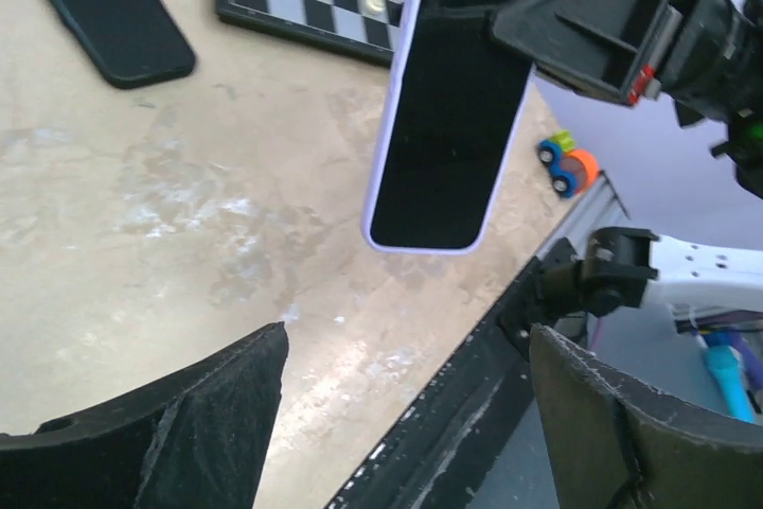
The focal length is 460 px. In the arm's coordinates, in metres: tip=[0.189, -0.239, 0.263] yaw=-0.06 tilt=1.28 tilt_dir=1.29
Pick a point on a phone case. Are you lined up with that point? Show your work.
Phone case: at (407, 23)
Going straight down, the gripper lands at: (216, 388)
Offset right in the image ~ -0.001 m
Offset up in the image ~ 0.137 m
Image right, in the arm's axes = (cos(yaw), sin(yaw)) = (cos(-0.06), sin(-0.06)) = (0.998, -0.060)
Image up, in the arm's axes = (-sin(yaw), cos(yaw)) = (0.060, 0.998)
Move = offset right * image right + offset up * image up = -0.001 * (0.998, -0.060) + 0.137 * (0.060, 0.998) = (0.007, 0.137) m
Target = tip + move = (0.189, -0.239) + (0.007, 0.137) = (0.196, -0.102) m
Length of the move = sqrt(0.007**2 + 0.137**2) = 0.137 m
Lined up (within 0.02 m)? 0.137 >= 0.02, so no
